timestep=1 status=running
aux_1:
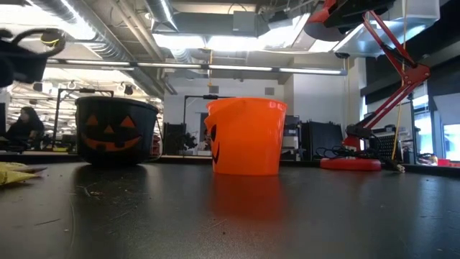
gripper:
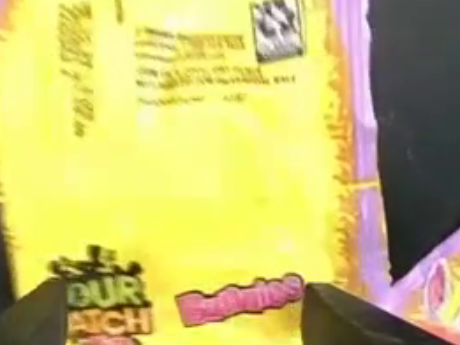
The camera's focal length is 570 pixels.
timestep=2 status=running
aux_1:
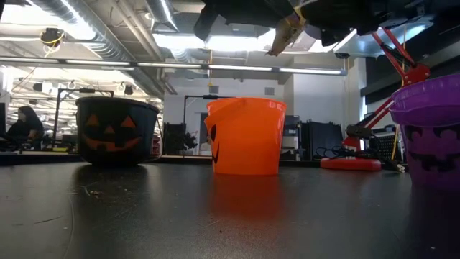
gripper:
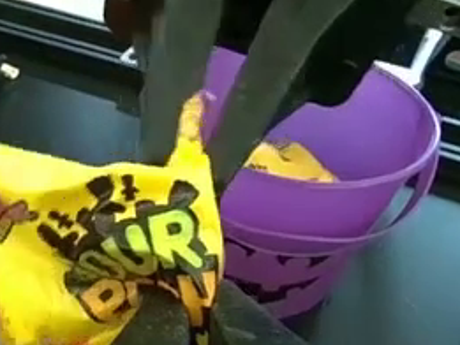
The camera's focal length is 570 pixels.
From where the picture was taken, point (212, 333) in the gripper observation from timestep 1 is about 13 cm away.
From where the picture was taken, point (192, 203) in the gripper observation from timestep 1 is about 12 cm away.
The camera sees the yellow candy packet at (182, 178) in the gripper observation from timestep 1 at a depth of 12 cm.
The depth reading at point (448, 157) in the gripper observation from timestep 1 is 13 cm.
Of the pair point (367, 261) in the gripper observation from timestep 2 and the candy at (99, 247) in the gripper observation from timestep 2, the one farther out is point (367, 261) in the gripper observation from timestep 2.
